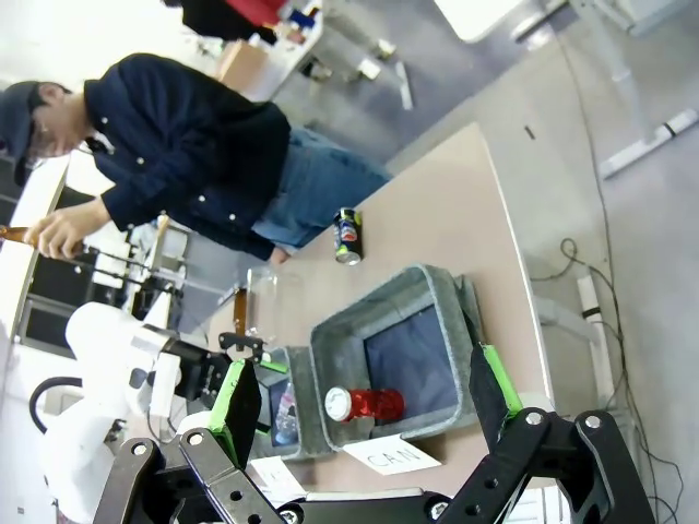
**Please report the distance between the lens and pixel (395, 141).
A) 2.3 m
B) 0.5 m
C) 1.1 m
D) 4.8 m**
A

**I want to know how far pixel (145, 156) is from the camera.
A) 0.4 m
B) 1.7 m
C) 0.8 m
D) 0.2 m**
C

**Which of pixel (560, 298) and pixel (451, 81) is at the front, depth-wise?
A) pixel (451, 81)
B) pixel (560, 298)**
B

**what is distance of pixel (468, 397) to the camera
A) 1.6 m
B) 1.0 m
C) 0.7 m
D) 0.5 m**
D

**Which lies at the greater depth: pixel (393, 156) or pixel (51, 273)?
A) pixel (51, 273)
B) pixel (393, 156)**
A

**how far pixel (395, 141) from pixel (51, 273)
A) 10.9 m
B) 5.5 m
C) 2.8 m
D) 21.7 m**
B

